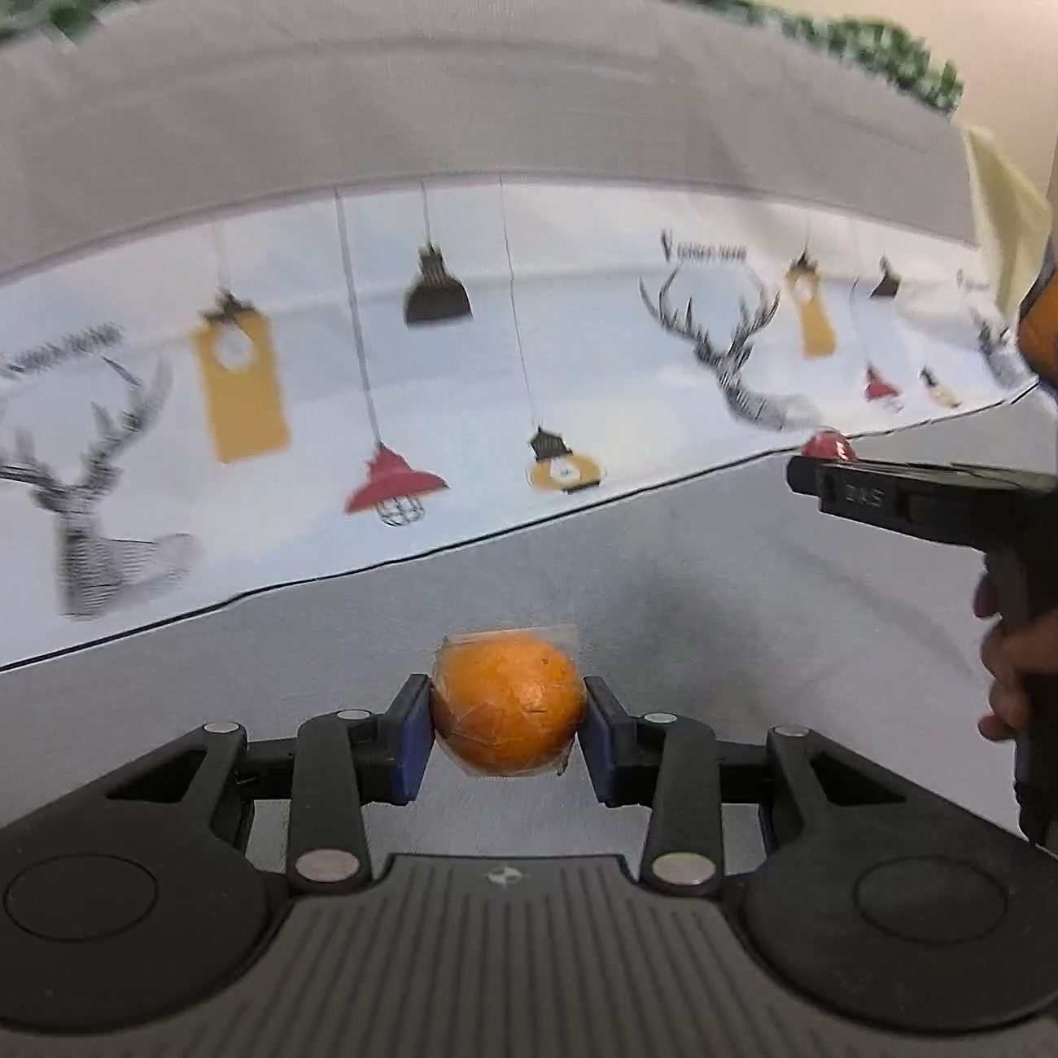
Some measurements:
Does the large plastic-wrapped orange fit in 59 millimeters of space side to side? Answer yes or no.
Yes
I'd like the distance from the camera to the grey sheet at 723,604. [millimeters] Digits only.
396
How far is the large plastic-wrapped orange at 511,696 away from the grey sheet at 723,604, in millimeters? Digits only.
308
